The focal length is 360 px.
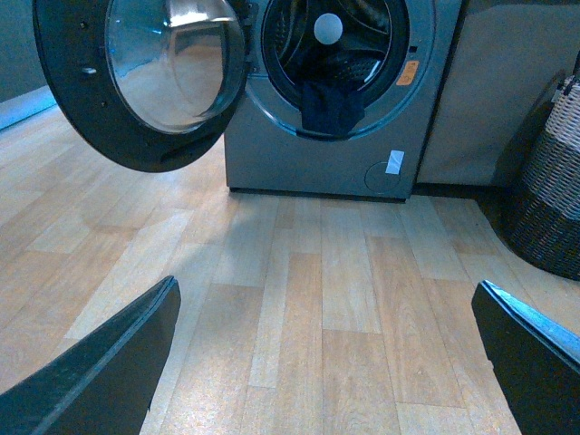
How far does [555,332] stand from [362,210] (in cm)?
111.7

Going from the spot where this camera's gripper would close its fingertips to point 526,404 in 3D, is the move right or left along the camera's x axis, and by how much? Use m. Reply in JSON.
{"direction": "right", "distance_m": 0.044}

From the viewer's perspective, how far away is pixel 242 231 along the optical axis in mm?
1061

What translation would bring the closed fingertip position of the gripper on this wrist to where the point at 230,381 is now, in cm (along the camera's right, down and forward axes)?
(-12.0, 27.7, 56.7)

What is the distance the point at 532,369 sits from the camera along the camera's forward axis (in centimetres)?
8.0

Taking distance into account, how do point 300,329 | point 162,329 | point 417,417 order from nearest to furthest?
point 162,329 → point 417,417 → point 300,329

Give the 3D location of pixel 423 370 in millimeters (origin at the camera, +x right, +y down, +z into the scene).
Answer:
(265, 292, 712)

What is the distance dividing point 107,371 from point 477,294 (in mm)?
94

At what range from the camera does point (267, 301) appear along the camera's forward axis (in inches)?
33.38

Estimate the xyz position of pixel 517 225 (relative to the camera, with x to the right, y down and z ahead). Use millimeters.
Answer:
(677, 7, 1063)

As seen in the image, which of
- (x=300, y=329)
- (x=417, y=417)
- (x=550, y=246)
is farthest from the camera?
(x=550, y=246)

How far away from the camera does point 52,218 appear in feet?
3.493

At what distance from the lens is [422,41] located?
91.8cm

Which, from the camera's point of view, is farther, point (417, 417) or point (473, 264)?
point (473, 264)

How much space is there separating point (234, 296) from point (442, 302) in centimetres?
50.4

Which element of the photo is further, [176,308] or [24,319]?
[24,319]

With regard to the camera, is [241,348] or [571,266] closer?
[241,348]

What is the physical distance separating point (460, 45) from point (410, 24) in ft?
0.524

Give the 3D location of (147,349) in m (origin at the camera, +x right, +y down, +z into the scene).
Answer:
(-0.033, 0.029, 0.083)

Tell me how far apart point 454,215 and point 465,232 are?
9.4 cm

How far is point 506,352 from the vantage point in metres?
0.088

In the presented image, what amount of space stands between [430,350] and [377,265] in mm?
271

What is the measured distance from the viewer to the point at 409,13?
0.886 metres

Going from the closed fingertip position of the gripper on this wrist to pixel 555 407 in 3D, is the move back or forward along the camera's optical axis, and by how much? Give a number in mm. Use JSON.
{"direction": "back", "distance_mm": 27}

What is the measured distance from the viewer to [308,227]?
1.093 meters

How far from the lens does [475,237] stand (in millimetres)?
1090

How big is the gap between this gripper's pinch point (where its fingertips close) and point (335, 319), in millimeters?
746
